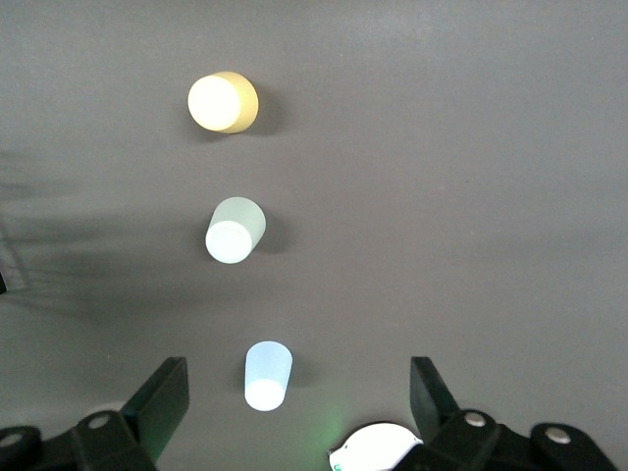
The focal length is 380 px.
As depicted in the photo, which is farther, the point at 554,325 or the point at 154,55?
the point at 554,325

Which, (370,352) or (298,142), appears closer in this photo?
(298,142)

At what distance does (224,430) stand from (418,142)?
584 millimetres

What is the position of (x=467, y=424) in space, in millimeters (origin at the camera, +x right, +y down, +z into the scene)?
(41, 51, 102)

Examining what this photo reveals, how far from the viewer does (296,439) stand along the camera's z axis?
69.0 centimetres

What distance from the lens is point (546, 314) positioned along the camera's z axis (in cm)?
62.5

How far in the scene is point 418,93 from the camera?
1.630ft

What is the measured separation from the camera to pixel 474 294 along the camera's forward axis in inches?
23.84

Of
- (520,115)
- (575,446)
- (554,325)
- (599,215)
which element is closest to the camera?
(575,446)

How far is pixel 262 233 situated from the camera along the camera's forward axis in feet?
1.751

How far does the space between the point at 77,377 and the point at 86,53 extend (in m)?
0.496

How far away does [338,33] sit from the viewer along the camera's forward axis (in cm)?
46.8

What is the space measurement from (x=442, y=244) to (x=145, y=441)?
51.8 cm

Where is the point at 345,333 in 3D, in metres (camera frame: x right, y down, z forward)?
(0.048, 0.156, 0.617)

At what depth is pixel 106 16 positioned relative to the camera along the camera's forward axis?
449 millimetres

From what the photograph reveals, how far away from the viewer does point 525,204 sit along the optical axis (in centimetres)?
55.8

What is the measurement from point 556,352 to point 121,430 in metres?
0.740
